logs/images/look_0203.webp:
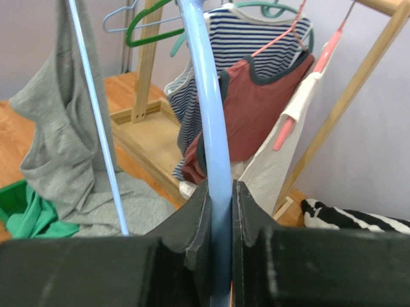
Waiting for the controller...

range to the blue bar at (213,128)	0.114m.
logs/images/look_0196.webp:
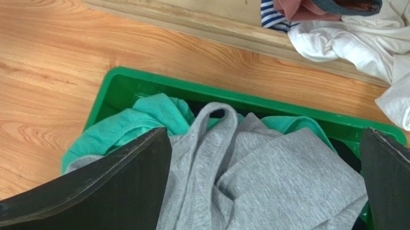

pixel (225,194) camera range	0.369m.
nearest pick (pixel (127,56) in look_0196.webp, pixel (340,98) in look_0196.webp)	Pixel (340,98) in look_0196.webp.
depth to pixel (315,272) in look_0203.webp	0.030m.
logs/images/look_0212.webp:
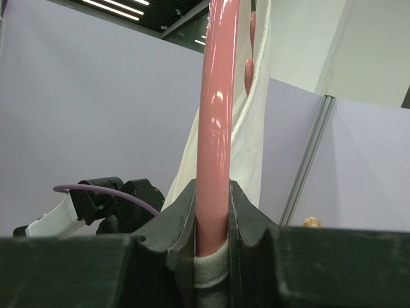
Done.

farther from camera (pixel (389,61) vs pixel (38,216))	Pixel (389,61).
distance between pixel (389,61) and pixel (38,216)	2.023m.
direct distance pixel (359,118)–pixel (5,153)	1.054m.
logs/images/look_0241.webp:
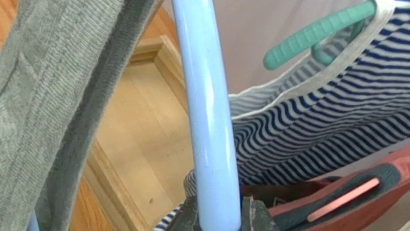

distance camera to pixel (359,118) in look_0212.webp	0.884m.
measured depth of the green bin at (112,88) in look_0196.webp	0.510m.
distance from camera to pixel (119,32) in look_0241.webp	0.148m.
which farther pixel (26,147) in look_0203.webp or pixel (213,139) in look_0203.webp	Pixel (26,147) in look_0203.webp.
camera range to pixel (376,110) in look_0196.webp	0.466m.
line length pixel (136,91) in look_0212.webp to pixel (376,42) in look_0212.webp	1.596m.
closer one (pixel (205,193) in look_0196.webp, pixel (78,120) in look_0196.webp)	Pixel (205,193) in look_0196.webp.
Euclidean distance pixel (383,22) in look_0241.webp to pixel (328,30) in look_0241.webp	0.037m.
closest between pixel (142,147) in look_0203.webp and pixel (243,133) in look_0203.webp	Pixel (243,133) in look_0203.webp.
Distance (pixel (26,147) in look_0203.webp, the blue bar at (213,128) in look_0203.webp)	0.770m.
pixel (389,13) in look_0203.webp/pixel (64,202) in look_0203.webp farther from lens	Pixel (64,202) in look_0203.webp.
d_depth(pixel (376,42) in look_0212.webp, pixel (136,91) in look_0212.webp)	0.848m.
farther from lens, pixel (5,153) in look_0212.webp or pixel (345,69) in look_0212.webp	Pixel (345,69) in look_0212.webp.
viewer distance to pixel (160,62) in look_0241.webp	0.847m.
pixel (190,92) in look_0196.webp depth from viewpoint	0.478m.
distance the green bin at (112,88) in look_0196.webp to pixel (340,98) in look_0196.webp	0.292m.
